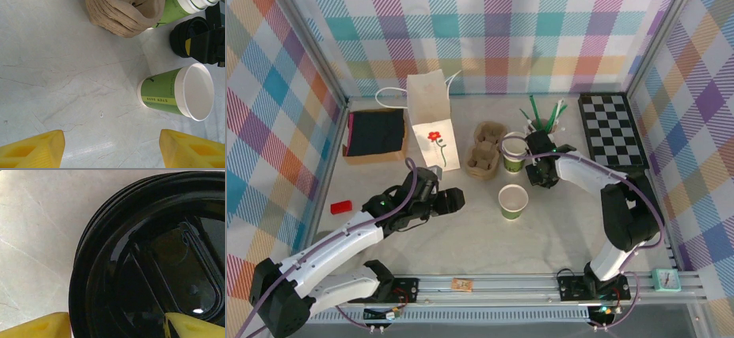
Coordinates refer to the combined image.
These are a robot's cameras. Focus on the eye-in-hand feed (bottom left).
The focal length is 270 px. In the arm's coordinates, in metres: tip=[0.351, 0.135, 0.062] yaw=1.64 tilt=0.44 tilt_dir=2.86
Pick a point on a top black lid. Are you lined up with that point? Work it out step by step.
Top black lid: pixel (204, 279)
Where the gripper would land: (110, 310)
Error right in the picture ≈ 0.041 m
Error up in the picture ≈ 0.011 m
Picture right, in the arm's axes = (cos(yaw), sin(yaw)) = (cos(1.64), sin(1.64)) = (-0.069, 0.998)
Picture up, in the arm's axes = (-sin(yaw), cos(yaw)) = (-0.998, -0.069)
Move = error right · picture right + error up · picture up = 0.041 · (-0.069, 0.998) + 0.011 · (-0.998, -0.069) = (-0.014, 0.040) m
Goal = tip + move = (0.351, 0.135) + (-0.014, 0.040) = (0.337, 0.175) m
Distance to move = √((-0.014)² + 0.040²) = 0.042 m
Lined up (within 0.02 m)? 0.042 ≥ 0.02, so no
